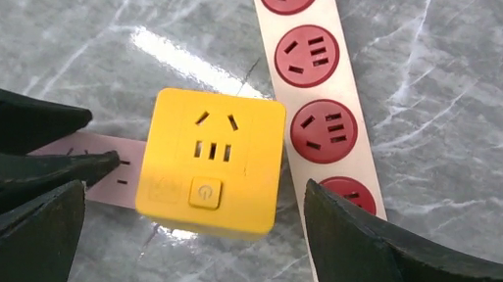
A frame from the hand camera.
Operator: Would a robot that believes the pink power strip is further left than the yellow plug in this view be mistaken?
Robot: no
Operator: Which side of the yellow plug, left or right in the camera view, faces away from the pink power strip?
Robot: right
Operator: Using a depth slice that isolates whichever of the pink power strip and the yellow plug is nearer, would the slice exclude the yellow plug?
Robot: no
